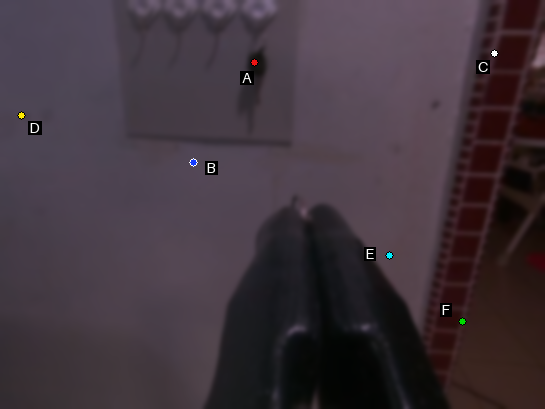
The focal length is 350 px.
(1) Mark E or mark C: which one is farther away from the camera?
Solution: Mark E
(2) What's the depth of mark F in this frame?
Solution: Around 62.9 cm
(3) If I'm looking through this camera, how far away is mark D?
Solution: Around 59.0 cm
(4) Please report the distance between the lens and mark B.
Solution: Around 58.2 cm
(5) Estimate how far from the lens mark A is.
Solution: Around 50.4 cm
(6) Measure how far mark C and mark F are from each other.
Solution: Around 45.3 cm
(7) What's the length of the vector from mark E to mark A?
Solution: Around 39.6 cm
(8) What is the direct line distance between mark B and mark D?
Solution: Around 30.9 cm
